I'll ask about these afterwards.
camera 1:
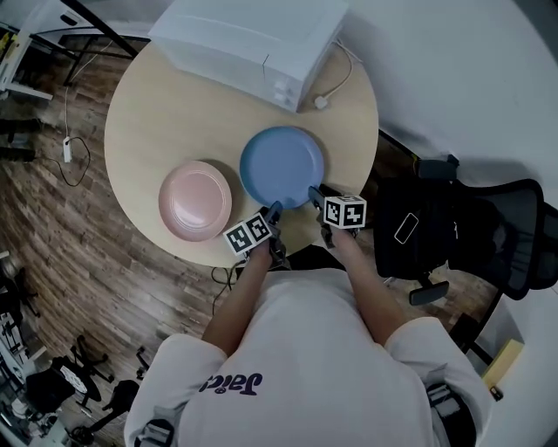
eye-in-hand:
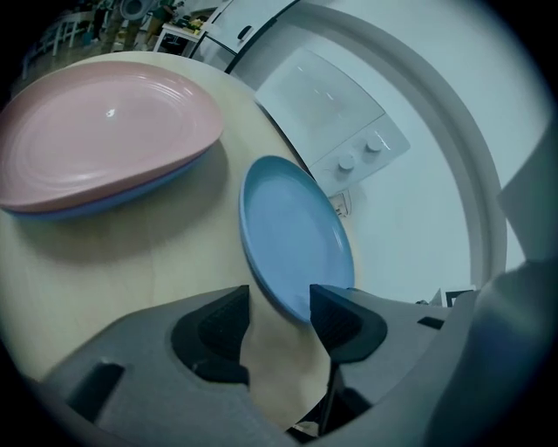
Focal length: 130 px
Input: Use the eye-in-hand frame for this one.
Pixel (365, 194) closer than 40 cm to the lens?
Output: nope
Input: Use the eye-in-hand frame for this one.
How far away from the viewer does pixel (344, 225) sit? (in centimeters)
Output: 43.7
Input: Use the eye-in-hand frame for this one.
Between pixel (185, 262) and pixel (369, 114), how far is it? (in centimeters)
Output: 41.0
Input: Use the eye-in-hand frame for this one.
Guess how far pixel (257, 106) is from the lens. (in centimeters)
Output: 36.4
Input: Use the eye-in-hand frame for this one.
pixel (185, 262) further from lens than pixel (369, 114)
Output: nope
